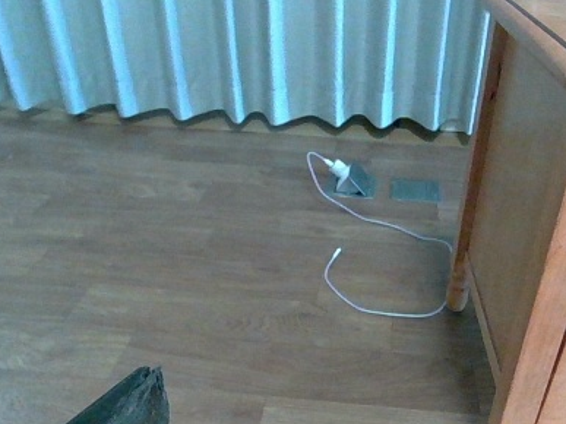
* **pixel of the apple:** Not in frame
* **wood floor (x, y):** [94, 282]
